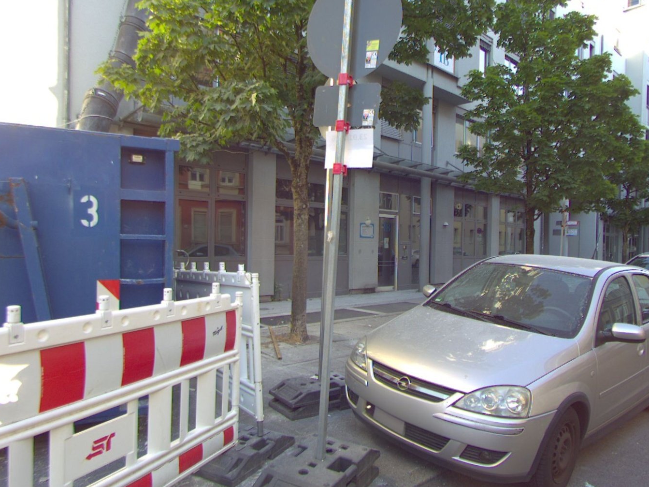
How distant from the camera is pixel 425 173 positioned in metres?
13.8

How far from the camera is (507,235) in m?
19.9

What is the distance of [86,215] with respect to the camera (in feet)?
10.5

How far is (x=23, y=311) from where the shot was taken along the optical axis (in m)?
3.03

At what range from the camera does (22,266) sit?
9.77 feet

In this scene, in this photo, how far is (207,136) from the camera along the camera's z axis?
5.74 meters

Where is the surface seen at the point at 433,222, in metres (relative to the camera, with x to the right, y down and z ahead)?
(3.68, -0.68, 16.23)

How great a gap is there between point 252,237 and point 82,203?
25.9ft

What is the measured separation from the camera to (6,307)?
9.76ft

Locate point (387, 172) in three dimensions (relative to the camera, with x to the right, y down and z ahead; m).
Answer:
(1.90, -2.06, 14.52)

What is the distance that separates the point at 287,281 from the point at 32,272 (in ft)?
30.0

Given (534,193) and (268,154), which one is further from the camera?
(268,154)

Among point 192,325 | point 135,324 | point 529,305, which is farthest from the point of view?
point 192,325

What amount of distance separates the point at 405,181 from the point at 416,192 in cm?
63

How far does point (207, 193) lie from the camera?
10.4 m

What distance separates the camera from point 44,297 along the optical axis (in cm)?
295

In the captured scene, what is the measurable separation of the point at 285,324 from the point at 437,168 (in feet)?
36.4

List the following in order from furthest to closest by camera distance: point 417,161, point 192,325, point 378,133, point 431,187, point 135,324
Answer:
point 431,187 → point 417,161 → point 192,325 → point 135,324 → point 378,133

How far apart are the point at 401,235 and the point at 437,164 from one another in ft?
14.9

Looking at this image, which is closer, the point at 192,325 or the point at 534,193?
the point at 192,325

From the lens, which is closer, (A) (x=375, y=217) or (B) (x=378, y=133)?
(B) (x=378, y=133)

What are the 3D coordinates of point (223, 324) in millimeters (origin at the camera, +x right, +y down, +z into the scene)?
(-1686, 1311, 8038)

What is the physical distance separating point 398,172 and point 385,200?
3139mm
